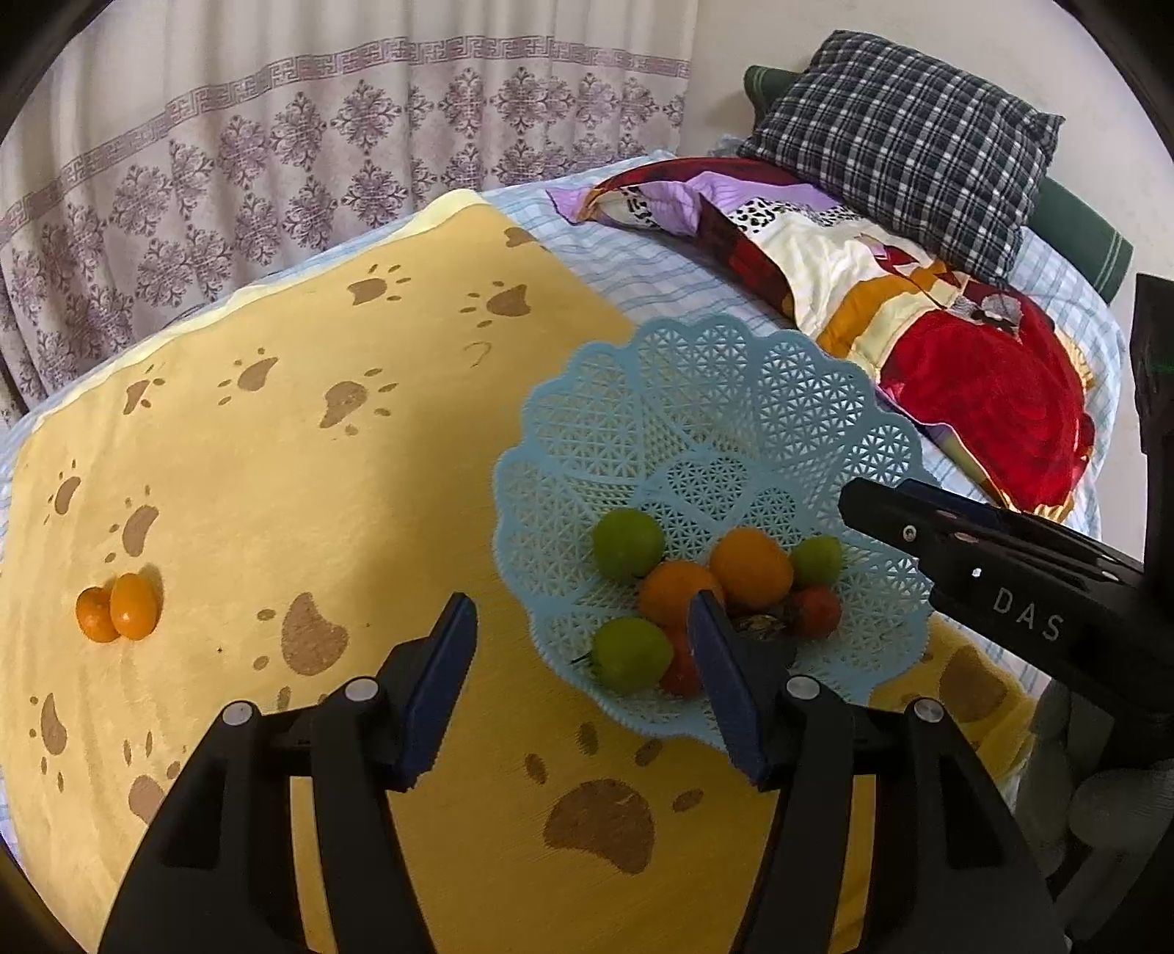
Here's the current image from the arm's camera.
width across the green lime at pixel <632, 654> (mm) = 30
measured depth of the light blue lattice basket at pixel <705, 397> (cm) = 25.1
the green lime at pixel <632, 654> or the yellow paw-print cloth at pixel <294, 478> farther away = yellow paw-print cloth
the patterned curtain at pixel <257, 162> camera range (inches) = 17.8
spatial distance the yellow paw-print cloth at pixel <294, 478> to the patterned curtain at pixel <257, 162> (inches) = 26.7
